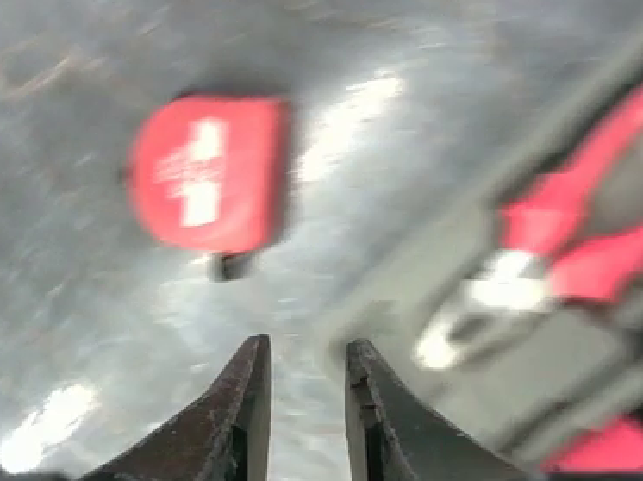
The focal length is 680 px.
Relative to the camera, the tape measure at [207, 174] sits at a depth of 0.259 metres.
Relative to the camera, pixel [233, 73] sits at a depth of 0.276 metres.
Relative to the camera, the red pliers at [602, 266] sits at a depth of 0.221 metres.
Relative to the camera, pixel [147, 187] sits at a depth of 0.266 metres.
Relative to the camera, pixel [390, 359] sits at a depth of 0.260 metres.
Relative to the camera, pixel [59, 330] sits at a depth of 0.310 metres.
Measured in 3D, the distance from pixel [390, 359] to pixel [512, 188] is 0.080 metres.
